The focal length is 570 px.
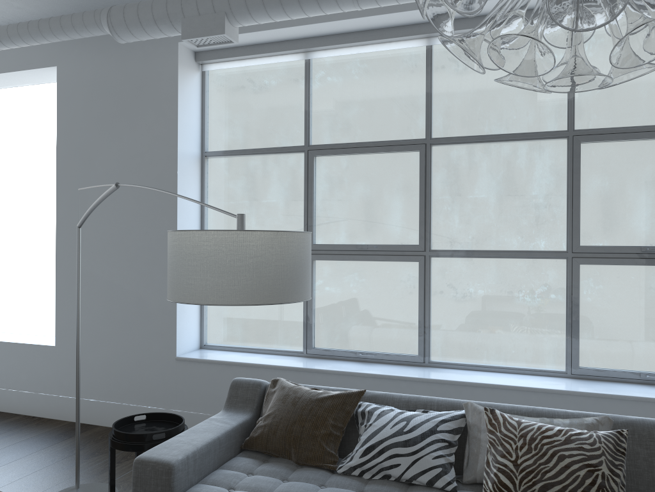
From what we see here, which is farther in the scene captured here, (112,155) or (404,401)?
(112,155)

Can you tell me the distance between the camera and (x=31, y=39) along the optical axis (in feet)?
12.7

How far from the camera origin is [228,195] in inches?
630

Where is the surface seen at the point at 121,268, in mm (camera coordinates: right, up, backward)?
(-1601, -176, -4403)

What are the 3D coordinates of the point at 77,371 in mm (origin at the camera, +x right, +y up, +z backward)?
(-1427, -716, -3231)

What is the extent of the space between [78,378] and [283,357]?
146 centimetres

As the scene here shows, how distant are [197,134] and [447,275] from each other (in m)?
16.2

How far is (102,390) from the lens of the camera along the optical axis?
4.47 meters

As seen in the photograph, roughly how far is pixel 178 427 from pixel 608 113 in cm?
2193

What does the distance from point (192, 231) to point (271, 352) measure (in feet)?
9.55

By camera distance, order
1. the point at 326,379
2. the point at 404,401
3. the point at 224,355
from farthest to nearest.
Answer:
1. the point at 224,355
2. the point at 326,379
3. the point at 404,401

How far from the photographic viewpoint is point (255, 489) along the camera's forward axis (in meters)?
2.39

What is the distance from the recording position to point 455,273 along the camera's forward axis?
19805mm

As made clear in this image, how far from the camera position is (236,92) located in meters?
16.8

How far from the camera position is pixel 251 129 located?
17026mm

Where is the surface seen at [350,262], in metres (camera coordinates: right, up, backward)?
(0.75, -0.53, -18.30)

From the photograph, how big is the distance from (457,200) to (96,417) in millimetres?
16872

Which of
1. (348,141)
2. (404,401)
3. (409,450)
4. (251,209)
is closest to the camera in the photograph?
(409,450)

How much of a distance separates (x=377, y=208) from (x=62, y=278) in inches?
584

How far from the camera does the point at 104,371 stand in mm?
4459

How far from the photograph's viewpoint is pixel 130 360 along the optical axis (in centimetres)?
437

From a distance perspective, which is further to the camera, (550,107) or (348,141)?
(550,107)
